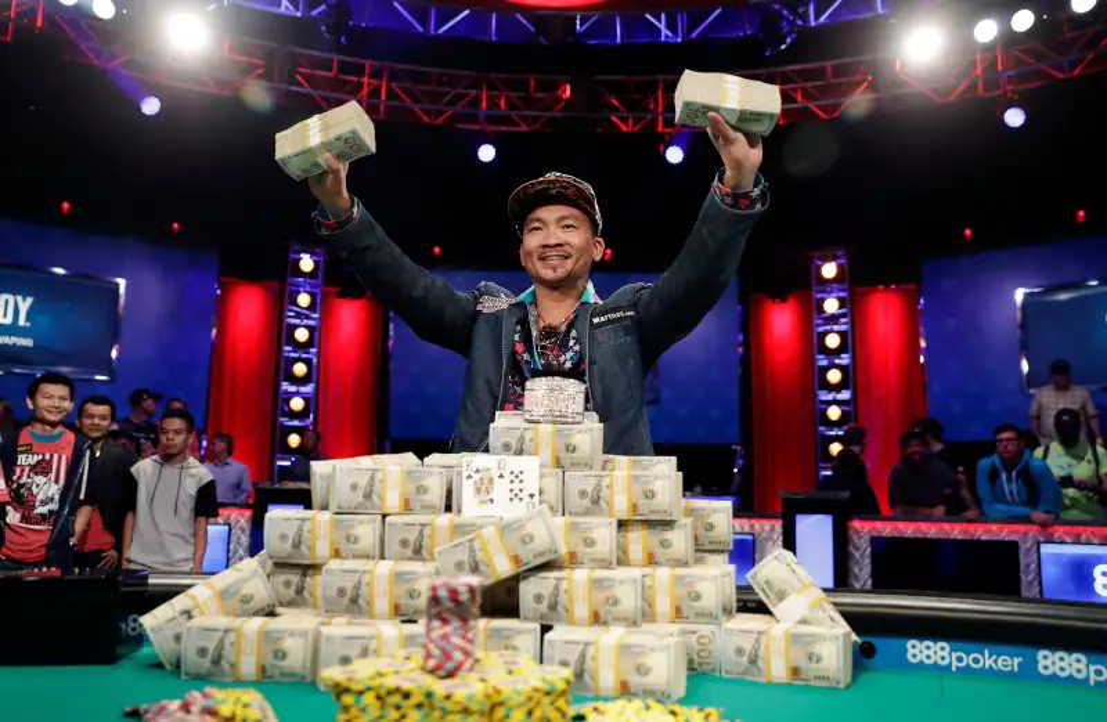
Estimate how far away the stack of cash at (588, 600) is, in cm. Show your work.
Opposite edges: (518, 596), (642, 596)
Physical span ~ 28.3 cm
Span in the image = 642 - 518 = 124 px
Focal length ~ 960 px
Distance = focal length * physical span / span in the image = 960 * 28.3 / 124 = 219.1 cm
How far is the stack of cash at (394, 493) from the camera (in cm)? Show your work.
Opposite edges: (329, 490), (446, 490)
Physical span ~ 29.7 cm
Span in the image = 446 - 329 = 117 px
Distance = focal length * physical span / span in the image = 960 * 29.7 / 117 = 243.7 cm
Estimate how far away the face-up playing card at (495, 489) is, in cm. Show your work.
Opposite edges: (461, 485), (539, 485)
Physical span ~ 19.3 cm
Span in the image = 539 - 461 = 78 px
Distance = focal length * physical span / span in the image = 960 * 19.3 / 78 = 237.5 cm
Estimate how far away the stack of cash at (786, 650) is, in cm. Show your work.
Opposite edges: (719, 645), (852, 655)
Physical span ~ 29.7 cm
Span in the image = sqrt((852 - 719)**2 + (655 - 645)**2) = 133 px
Distance = focal length * physical span / span in the image = 960 * 29.7 / 133 = 214.4 cm
